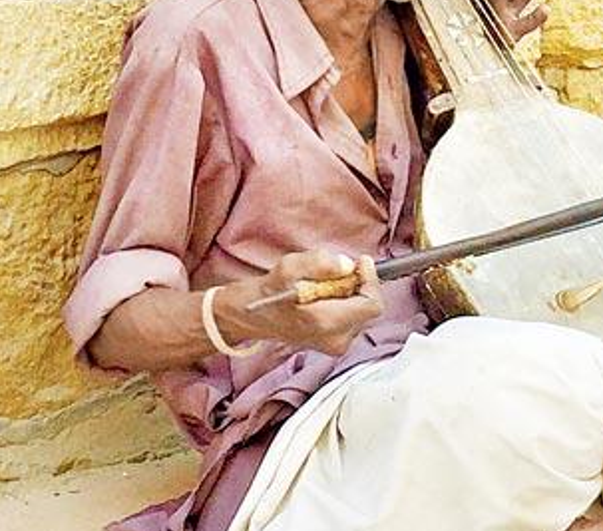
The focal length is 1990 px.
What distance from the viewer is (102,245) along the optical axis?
3.13m

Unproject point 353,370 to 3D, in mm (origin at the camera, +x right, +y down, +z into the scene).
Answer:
(80, 162, 3071)

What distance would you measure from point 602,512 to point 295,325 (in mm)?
610

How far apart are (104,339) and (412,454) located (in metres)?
0.56

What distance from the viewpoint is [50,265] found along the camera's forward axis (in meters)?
3.53

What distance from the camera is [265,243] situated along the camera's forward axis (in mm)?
3213

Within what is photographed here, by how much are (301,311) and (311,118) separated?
0.61m

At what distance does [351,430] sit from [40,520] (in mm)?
759

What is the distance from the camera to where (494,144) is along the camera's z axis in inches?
130

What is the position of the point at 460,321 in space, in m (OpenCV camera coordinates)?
(0.23, 0.08, 2.92)

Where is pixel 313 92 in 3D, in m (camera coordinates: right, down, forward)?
(0.02, -0.28, 3.23)

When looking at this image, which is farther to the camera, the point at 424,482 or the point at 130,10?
the point at 130,10

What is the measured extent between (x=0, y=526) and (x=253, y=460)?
534mm

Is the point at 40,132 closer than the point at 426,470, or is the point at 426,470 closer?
the point at 426,470

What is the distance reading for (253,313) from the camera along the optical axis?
279 cm

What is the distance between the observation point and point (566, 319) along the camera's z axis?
3.19 meters

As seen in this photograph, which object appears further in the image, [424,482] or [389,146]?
[389,146]

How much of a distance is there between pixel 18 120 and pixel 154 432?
29.3 inches

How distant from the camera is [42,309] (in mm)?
3536

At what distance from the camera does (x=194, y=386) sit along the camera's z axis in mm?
3216

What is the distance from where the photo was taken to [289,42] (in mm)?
3215
